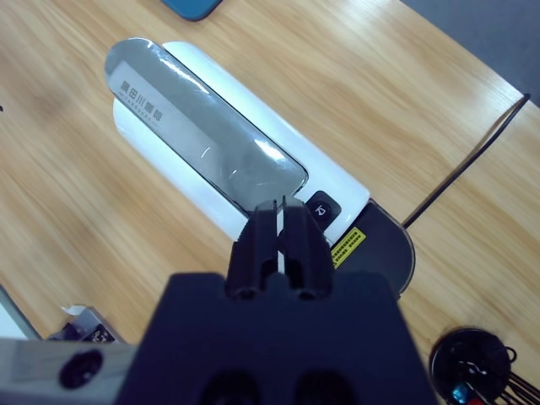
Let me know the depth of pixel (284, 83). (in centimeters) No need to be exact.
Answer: 40cm
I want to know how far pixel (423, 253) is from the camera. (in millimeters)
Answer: 366mm
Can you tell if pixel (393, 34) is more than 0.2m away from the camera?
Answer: yes
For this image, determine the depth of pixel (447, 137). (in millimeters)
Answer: 373mm
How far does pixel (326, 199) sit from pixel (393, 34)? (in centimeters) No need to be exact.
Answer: 39cm
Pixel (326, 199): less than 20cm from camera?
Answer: yes
